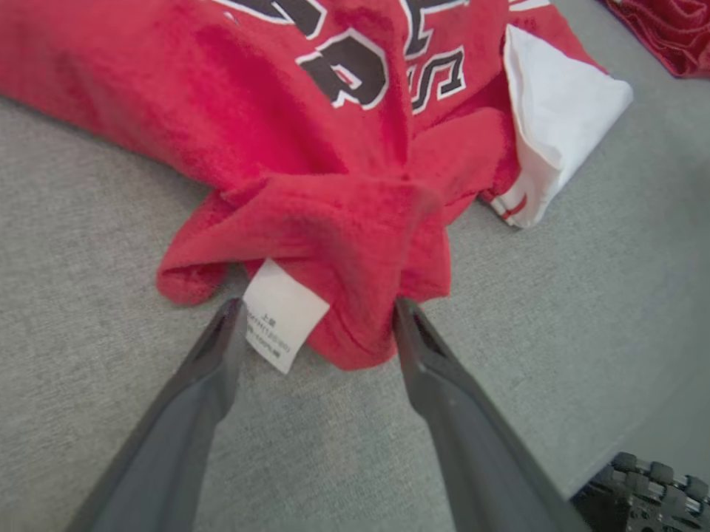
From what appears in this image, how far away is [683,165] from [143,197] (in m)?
0.342

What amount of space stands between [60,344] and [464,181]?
0.540 ft

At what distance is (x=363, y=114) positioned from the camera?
139 millimetres

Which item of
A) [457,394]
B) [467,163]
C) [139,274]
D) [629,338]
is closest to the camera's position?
[457,394]

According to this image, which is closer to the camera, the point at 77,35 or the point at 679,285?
the point at 77,35

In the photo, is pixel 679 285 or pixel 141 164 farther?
pixel 679 285

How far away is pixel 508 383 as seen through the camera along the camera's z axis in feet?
0.550

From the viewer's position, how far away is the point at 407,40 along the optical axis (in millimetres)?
140

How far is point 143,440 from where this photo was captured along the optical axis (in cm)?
6.0

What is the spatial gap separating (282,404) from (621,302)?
0.188m

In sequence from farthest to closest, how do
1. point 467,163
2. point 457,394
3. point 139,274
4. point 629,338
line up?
point 629,338, point 467,163, point 139,274, point 457,394

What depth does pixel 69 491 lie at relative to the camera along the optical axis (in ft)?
0.341

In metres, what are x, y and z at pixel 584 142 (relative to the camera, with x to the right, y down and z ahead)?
(0.127, -0.068, 0.208)

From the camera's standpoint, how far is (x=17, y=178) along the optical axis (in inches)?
4.91

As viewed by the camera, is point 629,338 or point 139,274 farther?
point 629,338

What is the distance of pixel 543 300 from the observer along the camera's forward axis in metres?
0.186

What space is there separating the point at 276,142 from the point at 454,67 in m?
0.105

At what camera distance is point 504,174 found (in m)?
0.176

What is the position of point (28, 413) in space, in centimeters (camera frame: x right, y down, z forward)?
(-10.2, 4.6, 10.5)

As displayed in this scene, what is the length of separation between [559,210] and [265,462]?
0.190m

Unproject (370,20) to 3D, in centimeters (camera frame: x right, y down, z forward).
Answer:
(0.6, -9.3, 13.6)

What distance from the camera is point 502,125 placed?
0.176m

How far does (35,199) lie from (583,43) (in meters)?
0.364
